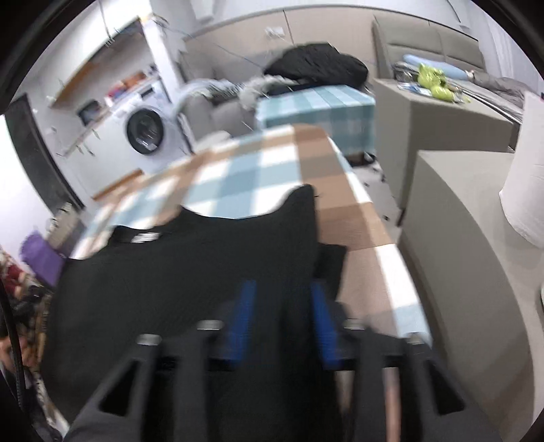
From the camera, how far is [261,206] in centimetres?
27.8

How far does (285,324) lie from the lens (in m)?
0.148

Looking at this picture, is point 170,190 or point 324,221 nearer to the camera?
point 324,221

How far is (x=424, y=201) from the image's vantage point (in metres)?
0.216

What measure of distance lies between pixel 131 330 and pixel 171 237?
0.458ft

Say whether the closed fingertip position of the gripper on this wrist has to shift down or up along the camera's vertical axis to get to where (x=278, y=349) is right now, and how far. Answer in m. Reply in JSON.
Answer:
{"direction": "down", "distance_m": 0.045}

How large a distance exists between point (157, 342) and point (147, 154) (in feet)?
7.687

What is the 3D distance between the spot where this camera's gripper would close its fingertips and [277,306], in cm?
3.9

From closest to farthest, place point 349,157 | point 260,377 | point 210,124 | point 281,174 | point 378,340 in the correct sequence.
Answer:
point 378,340 → point 260,377 → point 281,174 → point 349,157 → point 210,124

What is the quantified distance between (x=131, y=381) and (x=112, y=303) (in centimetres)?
23.5

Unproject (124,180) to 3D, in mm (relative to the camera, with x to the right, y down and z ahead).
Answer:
(-2015, -723, 2087)

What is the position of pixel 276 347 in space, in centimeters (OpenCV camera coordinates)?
(-0.2, 8.1, 13.4)

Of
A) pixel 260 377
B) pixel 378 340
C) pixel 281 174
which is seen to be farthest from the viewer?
pixel 281 174

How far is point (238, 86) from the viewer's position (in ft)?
4.433

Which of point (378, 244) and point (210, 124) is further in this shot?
point (210, 124)

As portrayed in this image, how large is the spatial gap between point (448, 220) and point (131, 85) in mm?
2509

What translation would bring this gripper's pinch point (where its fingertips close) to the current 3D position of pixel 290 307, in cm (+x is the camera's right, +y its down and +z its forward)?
(0.7, 2.0, 2.9)

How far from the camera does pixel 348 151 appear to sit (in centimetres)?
98.4

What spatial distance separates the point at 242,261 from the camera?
20.5cm

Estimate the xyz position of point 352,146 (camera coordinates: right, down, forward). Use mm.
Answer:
(375, -461, 962)

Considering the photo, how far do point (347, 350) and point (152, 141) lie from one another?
7.755 feet

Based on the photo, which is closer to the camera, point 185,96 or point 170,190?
point 170,190

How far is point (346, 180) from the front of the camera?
0.279 m

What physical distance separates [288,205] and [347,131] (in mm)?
871

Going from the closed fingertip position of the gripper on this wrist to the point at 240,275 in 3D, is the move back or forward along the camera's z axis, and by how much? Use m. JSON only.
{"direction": "forward", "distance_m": 0.066}

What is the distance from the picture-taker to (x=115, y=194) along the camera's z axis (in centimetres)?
52.6

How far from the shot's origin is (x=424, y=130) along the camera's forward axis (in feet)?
1.428
